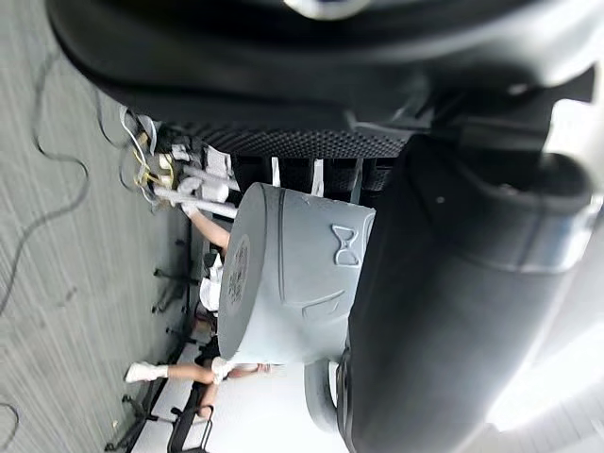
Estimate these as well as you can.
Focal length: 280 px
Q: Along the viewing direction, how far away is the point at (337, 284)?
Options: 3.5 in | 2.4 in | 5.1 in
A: 3.5 in
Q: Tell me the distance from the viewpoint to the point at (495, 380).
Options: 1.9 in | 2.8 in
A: 1.9 in
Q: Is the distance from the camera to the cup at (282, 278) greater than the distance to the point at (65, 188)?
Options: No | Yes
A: No
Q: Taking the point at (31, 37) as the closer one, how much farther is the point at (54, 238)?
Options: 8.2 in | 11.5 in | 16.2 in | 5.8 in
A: 11.5 in
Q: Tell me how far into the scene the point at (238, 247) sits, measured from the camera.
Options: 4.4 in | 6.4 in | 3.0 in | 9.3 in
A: 4.4 in
